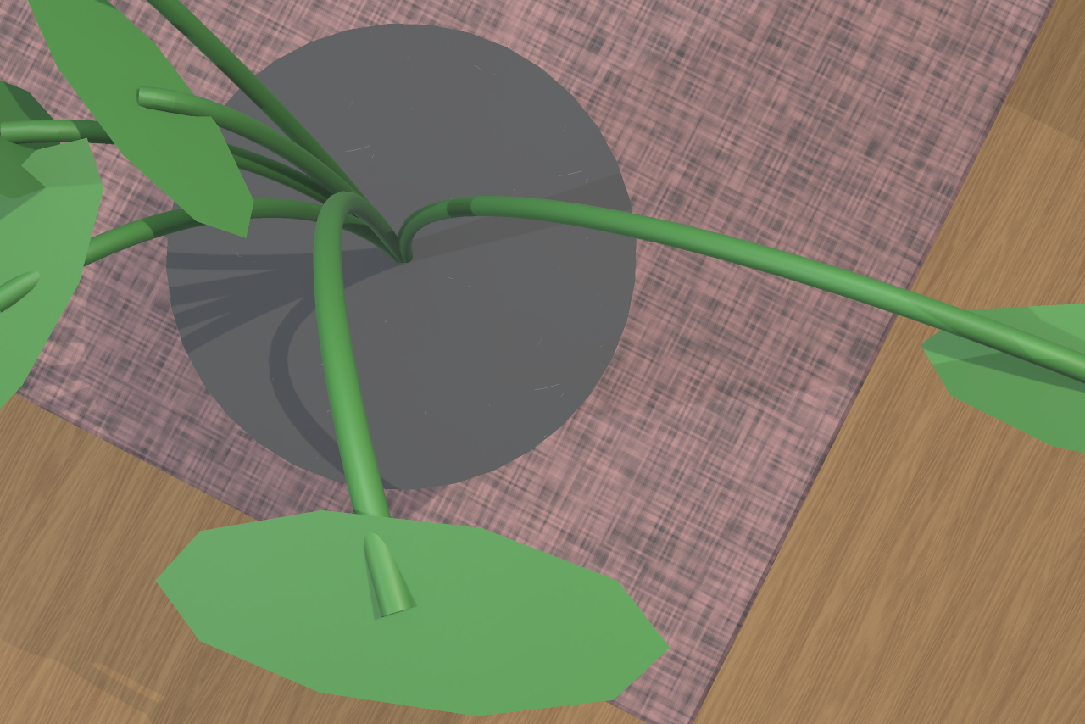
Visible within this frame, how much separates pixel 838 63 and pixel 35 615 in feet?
2.627

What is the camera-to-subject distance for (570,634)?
0.187m

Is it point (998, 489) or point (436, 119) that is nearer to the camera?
point (436, 119)

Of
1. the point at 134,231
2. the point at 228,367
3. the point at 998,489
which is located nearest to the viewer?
the point at 134,231

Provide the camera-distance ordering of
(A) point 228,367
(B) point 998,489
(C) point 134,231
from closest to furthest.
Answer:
(C) point 134,231 → (A) point 228,367 → (B) point 998,489

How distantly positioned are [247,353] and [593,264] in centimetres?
10.1

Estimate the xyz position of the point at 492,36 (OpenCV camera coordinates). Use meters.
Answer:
(-0.018, -0.116, 0.604)

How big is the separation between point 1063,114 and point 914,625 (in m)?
0.381

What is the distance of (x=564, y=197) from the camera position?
0.479 m

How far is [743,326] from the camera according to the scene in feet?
1.954

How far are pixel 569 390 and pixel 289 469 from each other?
154 mm

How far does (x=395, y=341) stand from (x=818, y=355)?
18.2 cm

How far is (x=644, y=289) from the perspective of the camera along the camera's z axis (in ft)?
1.958

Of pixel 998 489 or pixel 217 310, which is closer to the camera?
pixel 217 310

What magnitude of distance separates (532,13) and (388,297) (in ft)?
0.561

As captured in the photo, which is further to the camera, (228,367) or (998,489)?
(998,489)

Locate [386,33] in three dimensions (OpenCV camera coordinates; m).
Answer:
(-0.044, -0.093, 0.483)

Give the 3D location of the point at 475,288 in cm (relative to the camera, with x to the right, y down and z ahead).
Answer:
(-1.9, -2.1, 47.7)

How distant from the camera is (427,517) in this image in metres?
0.591

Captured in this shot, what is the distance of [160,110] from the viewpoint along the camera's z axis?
29.6cm

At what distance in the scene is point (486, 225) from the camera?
1.569ft

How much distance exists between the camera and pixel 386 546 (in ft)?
0.633

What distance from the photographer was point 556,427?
1.554 ft
